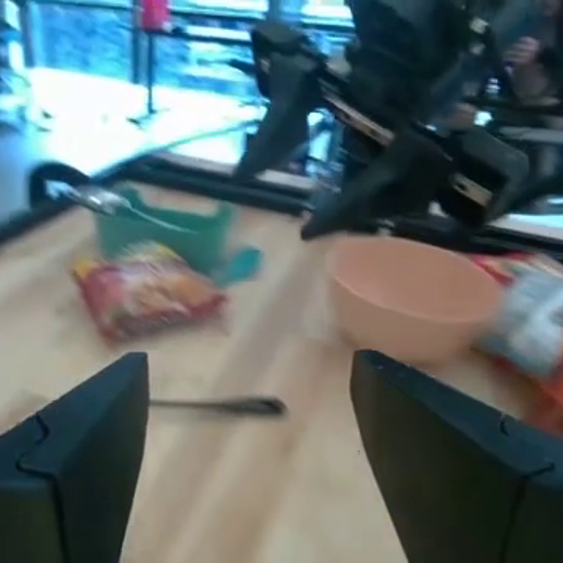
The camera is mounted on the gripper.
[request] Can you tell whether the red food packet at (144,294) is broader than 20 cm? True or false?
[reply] false
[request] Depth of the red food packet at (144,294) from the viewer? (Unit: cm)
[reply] The distance between the camera and the red food packet at (144,294) comes out to 45.1 cm.
